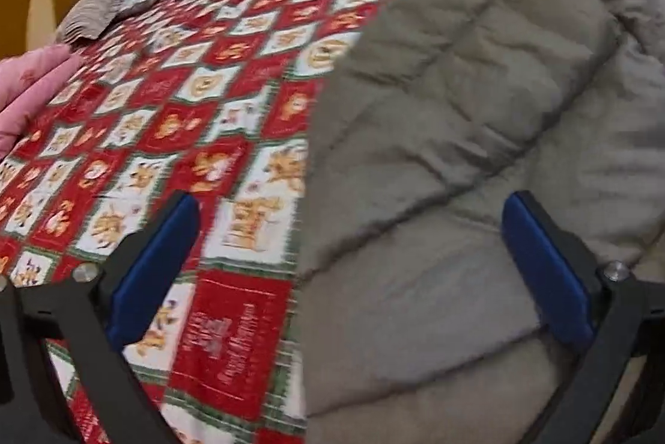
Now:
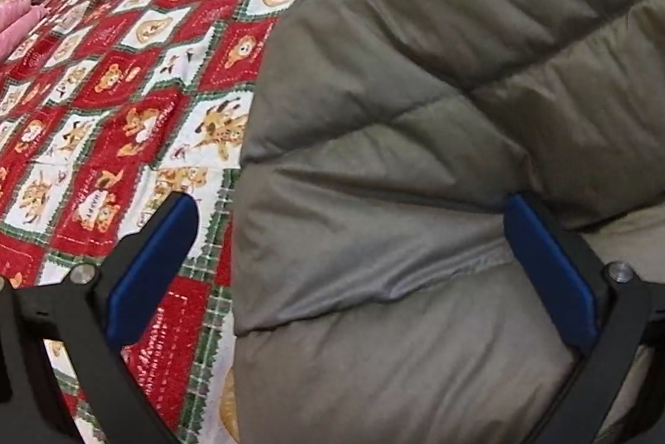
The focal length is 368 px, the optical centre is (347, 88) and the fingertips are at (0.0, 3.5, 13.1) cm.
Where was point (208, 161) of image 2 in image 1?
[280, 192]
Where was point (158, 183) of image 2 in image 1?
[236, 211]
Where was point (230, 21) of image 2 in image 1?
[280, 81]
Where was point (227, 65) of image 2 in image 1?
[284, 118]
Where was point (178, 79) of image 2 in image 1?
[242, 129]
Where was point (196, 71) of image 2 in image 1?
[256, 123]
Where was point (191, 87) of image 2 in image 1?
[254, 136]
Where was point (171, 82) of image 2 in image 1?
[235, 132]
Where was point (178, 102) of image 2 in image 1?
[245, 148]
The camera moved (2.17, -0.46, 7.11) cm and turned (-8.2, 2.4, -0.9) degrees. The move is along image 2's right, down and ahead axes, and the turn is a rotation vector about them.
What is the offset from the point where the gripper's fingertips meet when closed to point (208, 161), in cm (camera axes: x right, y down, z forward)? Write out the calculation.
Match in image 1: (280, 192)
Lens distortion: too large to triangulate
Depth by eye ≈ 22.0 cm
Right of the camera ≈ -8.9 cm
Down from the camera ≈ 4.7 cm
From the fingertips = (right, down, depth) - fingertips = (-8.9, 4.7, 22.0) - (0.0, 3.5, 13.1) = (-8.9, 1.2, 8.9) cm
Between the fingers? no
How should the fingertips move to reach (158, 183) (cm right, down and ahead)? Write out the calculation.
Match in image 1: (236, 211)
Lens distortion: too large to triangulate
Depth by eye ≈ 21.5 cm
Right of the camera ≈ -12.5 cm
Down from the camera ≈ 6.3 cm
From the fingertips = (right, down, depth) - fingertips = (-12.5, 6.3, 21.5) - (0.0, 3.5, 13.1) = (-12.5, 2.8, 8.4) cm
Between the fingers? no
